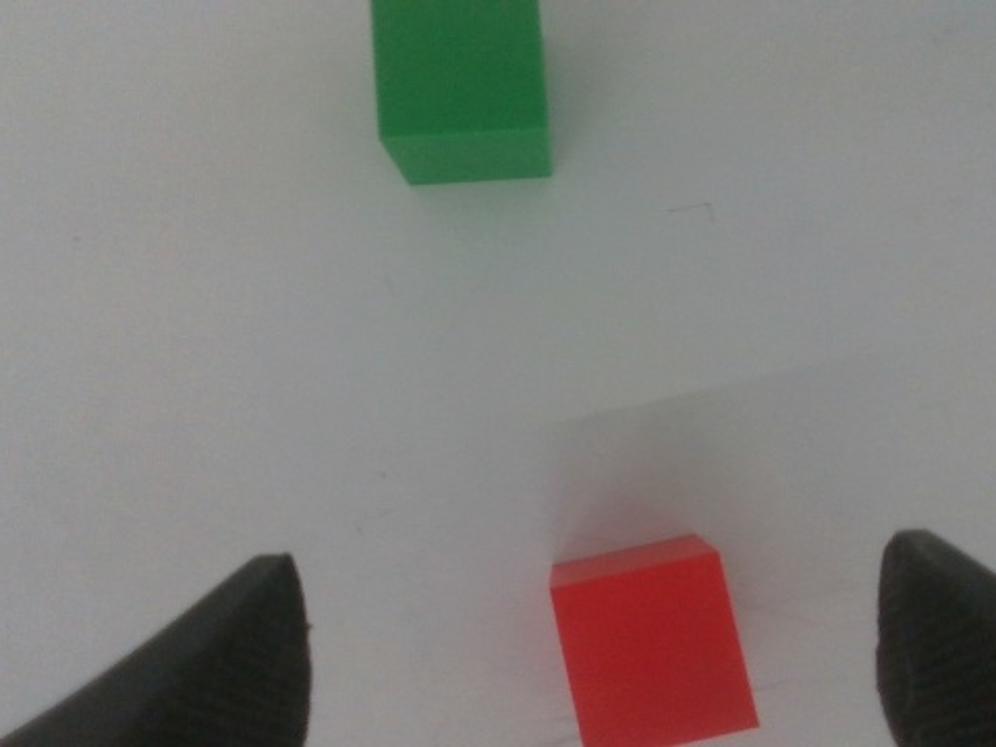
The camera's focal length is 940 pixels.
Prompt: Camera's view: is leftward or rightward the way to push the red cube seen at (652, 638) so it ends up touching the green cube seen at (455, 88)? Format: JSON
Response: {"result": "leftward"}

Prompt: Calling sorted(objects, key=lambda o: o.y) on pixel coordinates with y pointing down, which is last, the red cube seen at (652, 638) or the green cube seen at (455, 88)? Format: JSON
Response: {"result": "the red cube"}

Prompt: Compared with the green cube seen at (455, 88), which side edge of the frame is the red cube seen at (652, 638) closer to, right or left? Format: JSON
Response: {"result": "right"}

